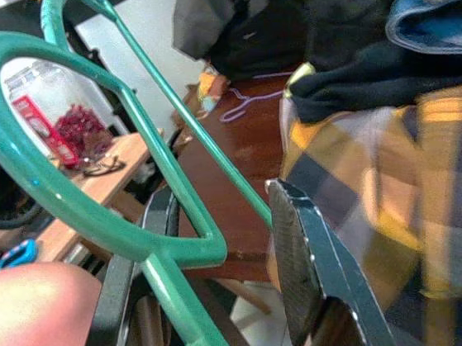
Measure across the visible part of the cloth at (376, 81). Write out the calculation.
Physical size ~ 4.8 cm
Endpoints: (370, 45), (381, 105)
Size in pixels = sqrt((381 - 370)**2 + (105 - 45)**2) = 61 px
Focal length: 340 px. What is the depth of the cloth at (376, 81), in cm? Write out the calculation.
Depth = focal length * physical size / size in pixels = 340 * 4.8 / 61 = 26.8 cm
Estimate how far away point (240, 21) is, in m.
0.82
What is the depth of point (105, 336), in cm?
6.2
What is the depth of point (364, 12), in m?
0.28
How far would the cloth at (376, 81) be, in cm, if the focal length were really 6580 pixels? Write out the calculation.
Depth = focal length * physical size / size in pixels = 6580 * 4.8 / 61 = 517.8 cm
